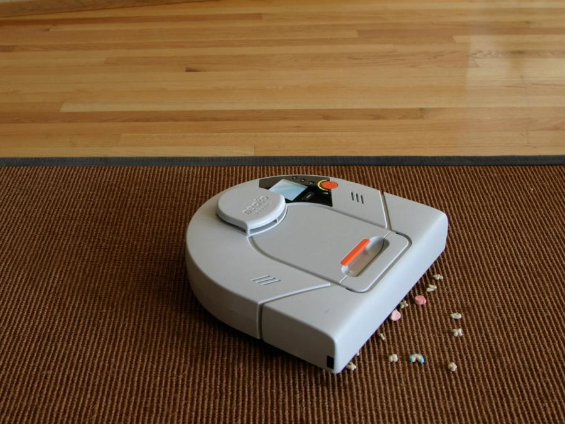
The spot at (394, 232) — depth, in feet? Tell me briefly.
Approximately 4.8 ft.
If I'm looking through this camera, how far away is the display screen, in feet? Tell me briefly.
5.1 ft.
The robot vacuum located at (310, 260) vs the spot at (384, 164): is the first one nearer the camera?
yes
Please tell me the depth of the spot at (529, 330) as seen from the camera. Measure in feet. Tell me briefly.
Estimated at 4.7 ft.
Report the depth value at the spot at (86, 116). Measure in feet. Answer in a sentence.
It's roughly 6.7 ft from the lens.
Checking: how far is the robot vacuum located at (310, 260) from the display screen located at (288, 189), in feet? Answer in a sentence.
It comes to 0.6 ft.
